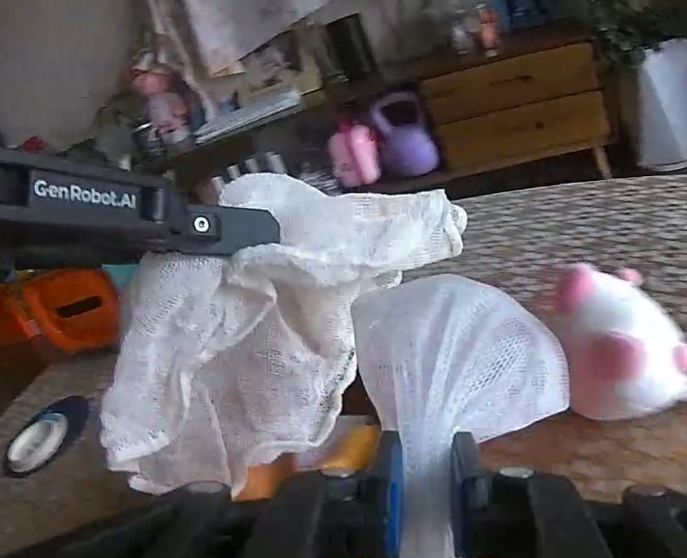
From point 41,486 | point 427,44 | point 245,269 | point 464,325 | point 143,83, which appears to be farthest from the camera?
point 143,83

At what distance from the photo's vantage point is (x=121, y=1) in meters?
2.018

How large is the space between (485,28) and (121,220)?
171.6 centimetres

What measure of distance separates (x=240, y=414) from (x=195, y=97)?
2.050 metres

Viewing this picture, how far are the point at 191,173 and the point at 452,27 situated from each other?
41.00 inches

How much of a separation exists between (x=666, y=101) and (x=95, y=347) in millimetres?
1556

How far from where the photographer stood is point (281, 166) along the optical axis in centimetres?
205.8

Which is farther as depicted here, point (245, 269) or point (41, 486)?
point (41, 486)

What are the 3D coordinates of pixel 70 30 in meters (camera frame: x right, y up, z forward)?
(-1.129, 0.995, 2.139)

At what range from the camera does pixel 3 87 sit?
237.2 cm

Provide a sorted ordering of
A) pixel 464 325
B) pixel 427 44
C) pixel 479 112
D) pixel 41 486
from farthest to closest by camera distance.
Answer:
pixel 427 44, pixel 479 112, pixel 41 486, pixel 464 325

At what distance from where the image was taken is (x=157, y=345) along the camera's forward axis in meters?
0.222

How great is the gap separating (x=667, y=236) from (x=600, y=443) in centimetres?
27.1

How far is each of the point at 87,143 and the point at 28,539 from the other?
7.198ft

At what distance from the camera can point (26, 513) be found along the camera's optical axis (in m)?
0.540

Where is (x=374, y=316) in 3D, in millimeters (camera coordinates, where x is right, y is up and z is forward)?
(9, -10, 170)

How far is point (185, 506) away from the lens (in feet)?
0.278

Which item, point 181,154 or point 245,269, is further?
point 181,154

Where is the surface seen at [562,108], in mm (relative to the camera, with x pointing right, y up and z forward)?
(604, 487, 1587)

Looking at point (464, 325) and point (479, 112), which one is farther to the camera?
point (479, 112)

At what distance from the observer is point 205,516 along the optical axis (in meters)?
0.081

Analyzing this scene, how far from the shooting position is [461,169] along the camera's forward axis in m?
1.765

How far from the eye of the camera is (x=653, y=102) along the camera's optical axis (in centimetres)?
150.8
